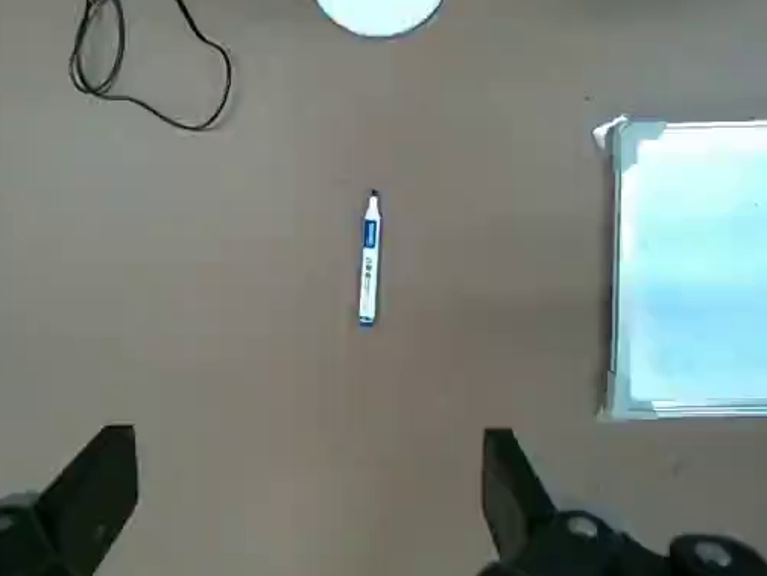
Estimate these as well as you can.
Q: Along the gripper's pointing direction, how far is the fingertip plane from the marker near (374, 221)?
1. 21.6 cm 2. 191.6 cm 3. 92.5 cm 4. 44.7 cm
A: 4. 44.7 cm
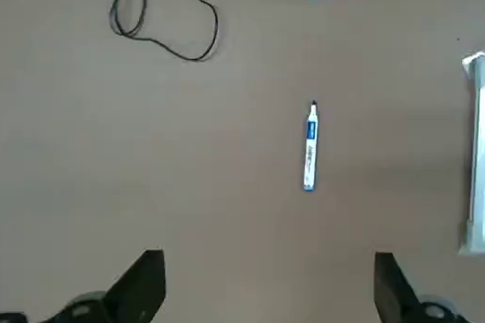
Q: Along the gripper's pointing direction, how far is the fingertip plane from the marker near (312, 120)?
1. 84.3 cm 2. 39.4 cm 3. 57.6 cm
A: 2. 39.4 cm
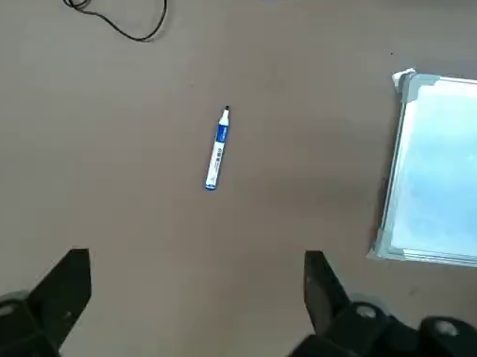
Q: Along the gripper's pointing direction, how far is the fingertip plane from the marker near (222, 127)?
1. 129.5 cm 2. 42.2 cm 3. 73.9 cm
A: 2. 42.2 cm
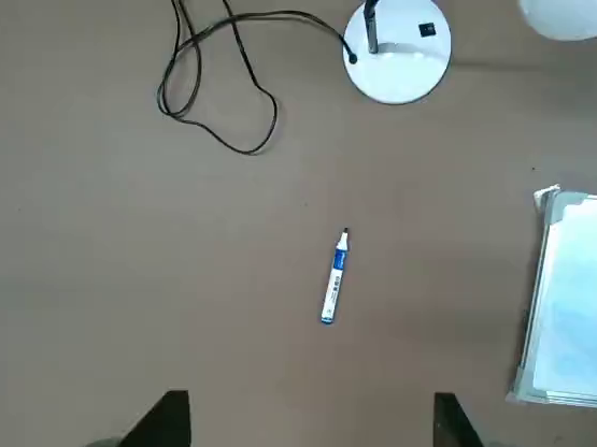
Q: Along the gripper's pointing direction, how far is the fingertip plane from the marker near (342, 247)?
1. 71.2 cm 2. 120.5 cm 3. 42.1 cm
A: 3. 42.1 cm
